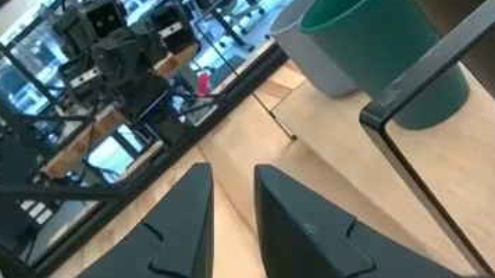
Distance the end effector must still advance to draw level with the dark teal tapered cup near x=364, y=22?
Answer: 6.9 in.
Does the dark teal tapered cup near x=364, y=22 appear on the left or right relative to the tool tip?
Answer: Right.
